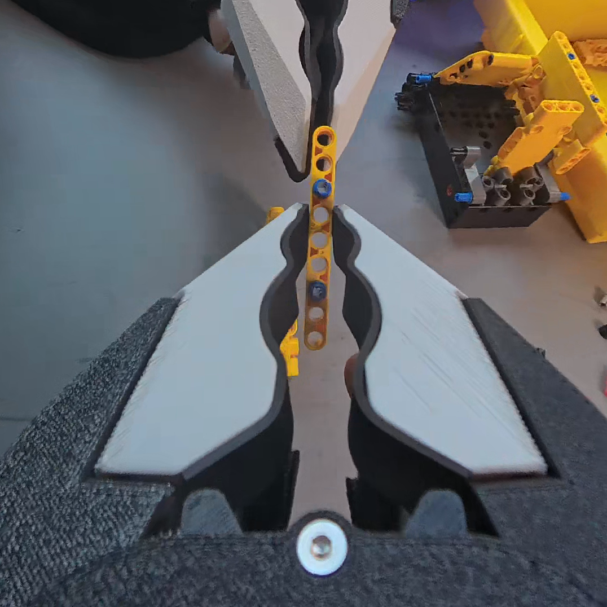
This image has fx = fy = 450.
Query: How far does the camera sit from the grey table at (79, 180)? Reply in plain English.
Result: The picture puts the grey table at (79, 180) at a depth of 9.2 inches.
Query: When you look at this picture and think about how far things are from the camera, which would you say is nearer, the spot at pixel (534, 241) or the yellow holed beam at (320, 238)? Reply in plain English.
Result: Looking at the spot at pixel (534, 241) and the yellow holed beam at (320, 238), the camera sits closer to the yellow holed beam at (320, 238).
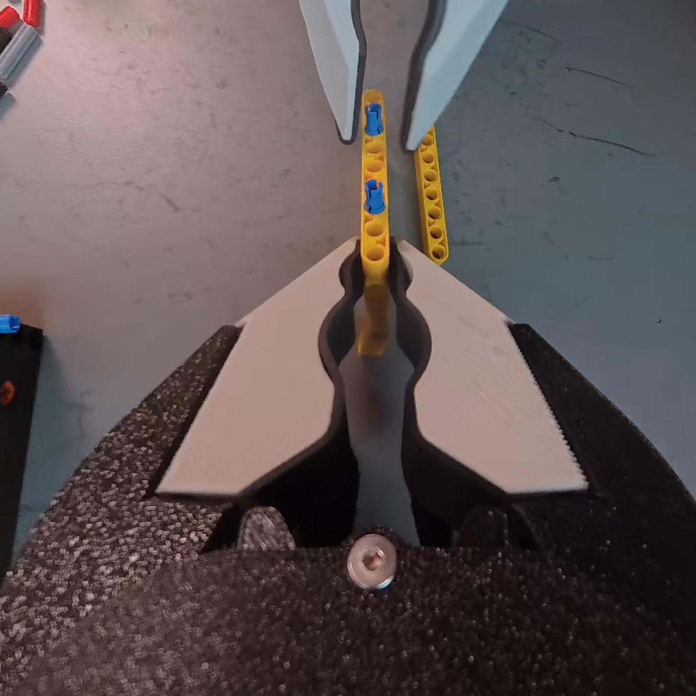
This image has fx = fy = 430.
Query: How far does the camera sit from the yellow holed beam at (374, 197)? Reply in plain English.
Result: The picture puts the yellow holed beam at (374, 197) at a depth of 4.5 inches.
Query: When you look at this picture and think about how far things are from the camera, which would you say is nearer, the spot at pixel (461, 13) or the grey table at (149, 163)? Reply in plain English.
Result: Looking at the spot at pixel (461, 13) and the grey table at (149, 163), the camera sits closer to the spot at pixel (461, 13).
